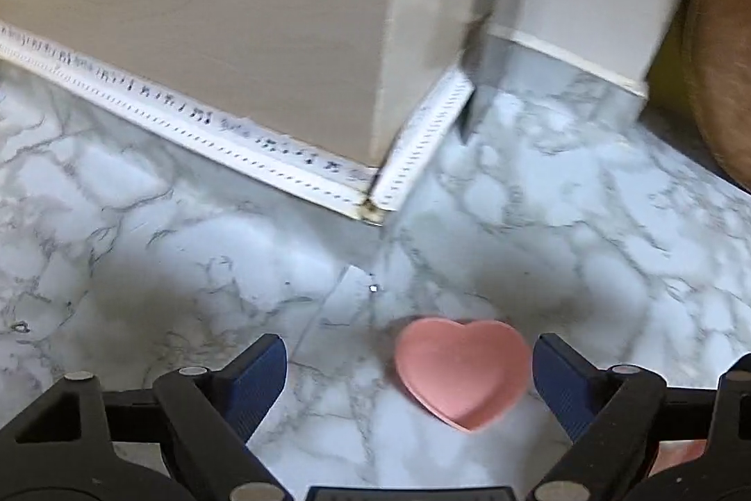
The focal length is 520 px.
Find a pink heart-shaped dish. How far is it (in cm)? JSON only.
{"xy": [468, 371], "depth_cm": 28.3}
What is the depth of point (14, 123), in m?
0.371
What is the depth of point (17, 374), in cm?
24.4
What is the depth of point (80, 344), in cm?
26.7
